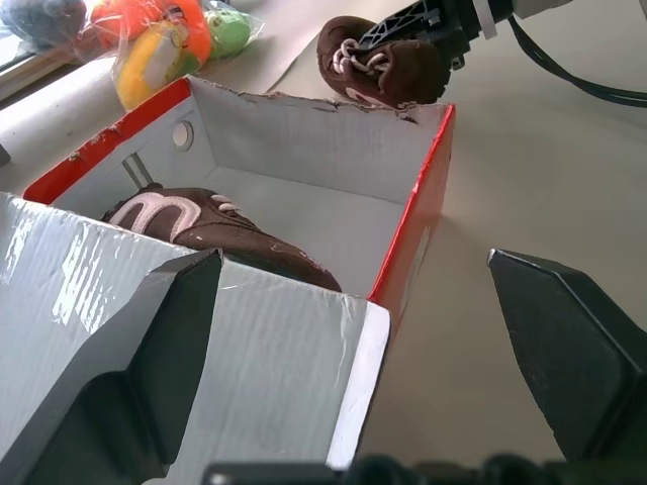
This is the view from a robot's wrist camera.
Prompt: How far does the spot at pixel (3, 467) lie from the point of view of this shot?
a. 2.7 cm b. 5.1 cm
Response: b

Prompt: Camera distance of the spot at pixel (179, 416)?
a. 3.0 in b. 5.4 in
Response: a

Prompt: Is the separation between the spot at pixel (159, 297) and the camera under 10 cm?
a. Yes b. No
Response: a

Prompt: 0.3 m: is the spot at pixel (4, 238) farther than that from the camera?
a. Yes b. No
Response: b

